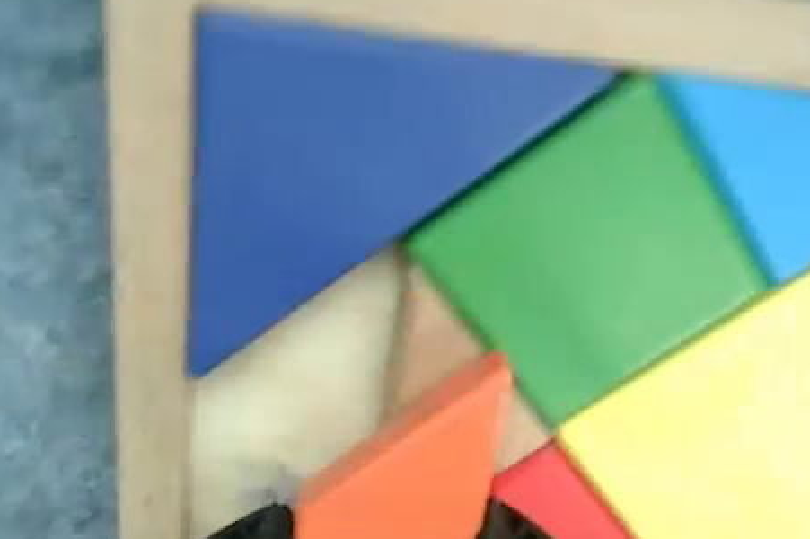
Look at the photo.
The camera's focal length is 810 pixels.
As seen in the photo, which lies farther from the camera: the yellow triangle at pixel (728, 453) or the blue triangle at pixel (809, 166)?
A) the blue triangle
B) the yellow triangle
B
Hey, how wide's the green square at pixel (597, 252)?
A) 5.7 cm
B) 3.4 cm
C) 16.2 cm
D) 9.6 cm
B
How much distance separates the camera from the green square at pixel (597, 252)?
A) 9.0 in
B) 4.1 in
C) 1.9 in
B
